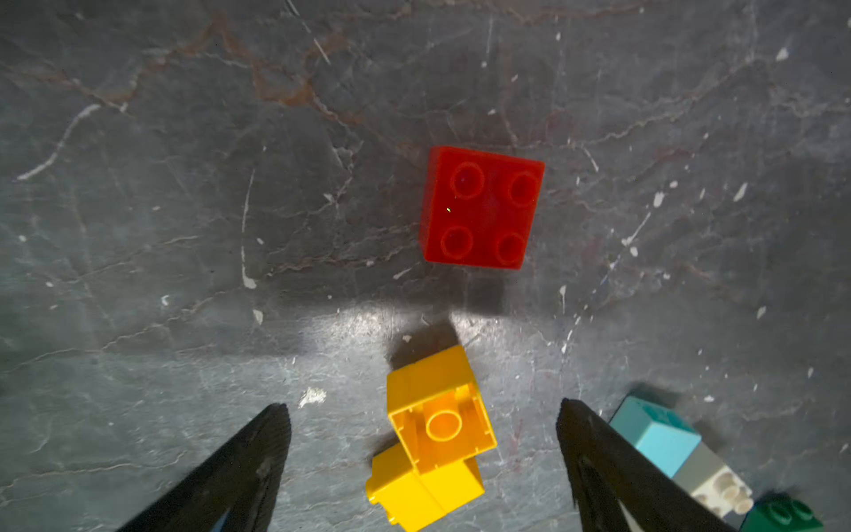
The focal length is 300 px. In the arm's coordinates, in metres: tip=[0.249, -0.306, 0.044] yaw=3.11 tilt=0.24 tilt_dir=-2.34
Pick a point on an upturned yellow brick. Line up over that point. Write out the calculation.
Upturned yellow brick: pixel (440, 415)
Spot straight below the gripper: (420, 400)
Gap right in the image ≈ 0.007 m
Gap up in the image ≈ -0.008 m
Image right, in the arm's axes = (cos(yaw), sin(yaw)) = (cos(3.11), sin(3.11)) = (-1.000, 0.032)
Image up, in the arm's axes = (-sin(yaw), cos(yaw)) = (-0.032, -1.000)
Move = gap right * image right + gap up * image up = 0.007 * (-1.000, 0.032) + (-0.008) * (-0.032, -1.000) = (-0.007, 0.008) m
Goal = tip + move = (0.249, -0.306) + (-0.007, 0.008) = (0.242, -0.298) m
Length of the move = sqrt((-0.007)^2 + 0.008^2) = 0.011 m
Already lined up (within 0.02 m)? 0.011 < 0.02, so yes
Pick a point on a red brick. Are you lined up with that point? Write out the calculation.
Red brick: pixel (481, 207)
Spot straight below the gripper: (420, 400)
Gap right in the image ≈ 0.017 m
Gap up in the image ≈ 0.063 m
Image right, in the arm's axes = (cos(yaw), sin(yaw)) = (cos(3.11), sin(3.11)) = (-1.000, 0.032)
Image up, in the arm's axes = (-sin(yaw), cos(yaw)) = (-0.032, -1.000)
Move = gap right * image right + gap up * image up = 0.017 * (-1.000, 0.032) + 0.063 * (-0.032, -1.000) = (-0.019, -0.062) m
Goal = tip + move = (0.249, -0.306) + (-0.019, -0.062) = (0.230, -0.368) m
Length of the move = sqrt((-0.019)^2 + (-0.062)^2) = 0.065 m
Lined up (within 0.02 m)? 0.065 >= 0.02, so no
